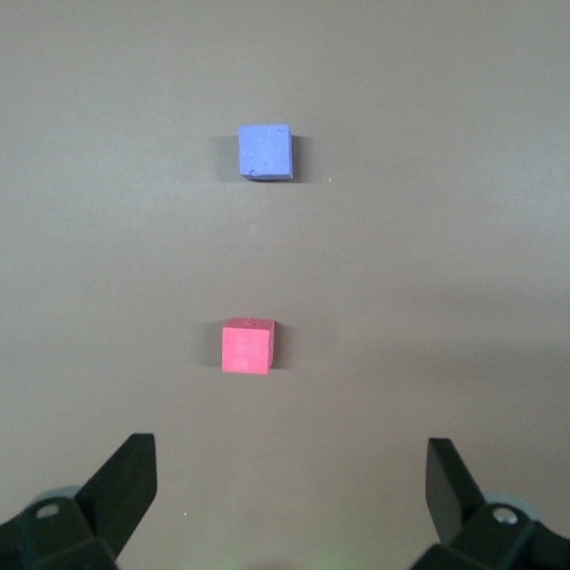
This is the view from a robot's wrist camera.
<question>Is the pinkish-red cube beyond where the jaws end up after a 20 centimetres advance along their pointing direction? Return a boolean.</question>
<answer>true</answer>
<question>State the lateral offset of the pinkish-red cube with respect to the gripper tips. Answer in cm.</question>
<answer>Just about 8.1 centimetres left.</answer>
